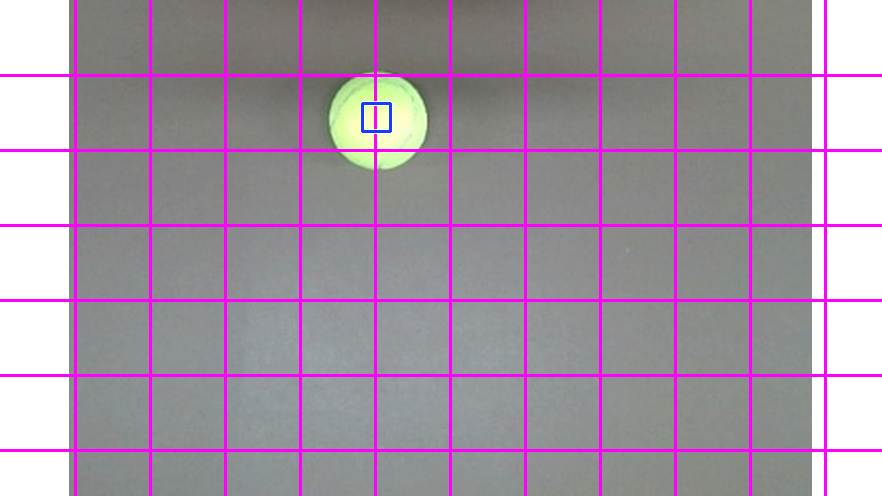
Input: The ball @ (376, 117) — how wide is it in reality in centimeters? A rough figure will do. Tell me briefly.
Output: Probably around 7 centimeters.
